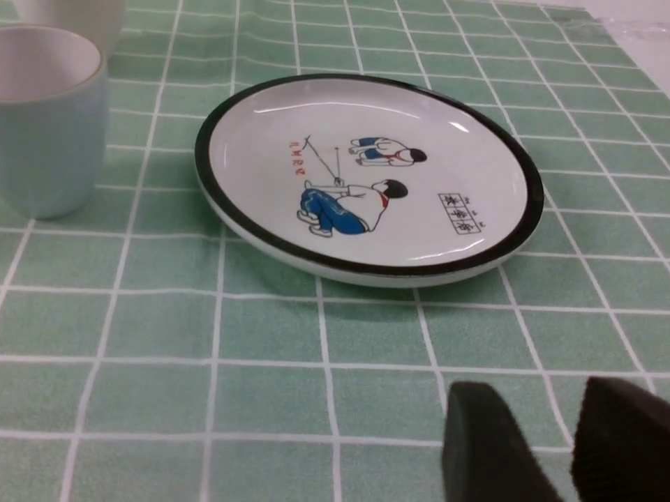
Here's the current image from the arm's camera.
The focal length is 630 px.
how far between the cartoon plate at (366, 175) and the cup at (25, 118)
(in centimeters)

18.6 cm

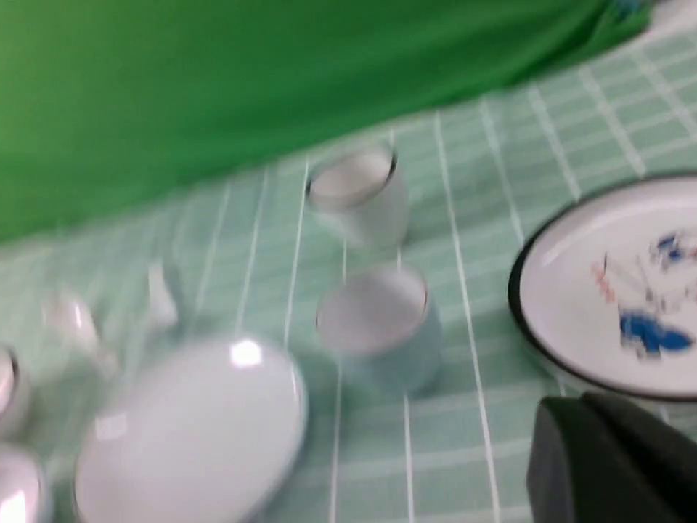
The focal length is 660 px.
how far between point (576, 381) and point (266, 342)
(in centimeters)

22.1 cm

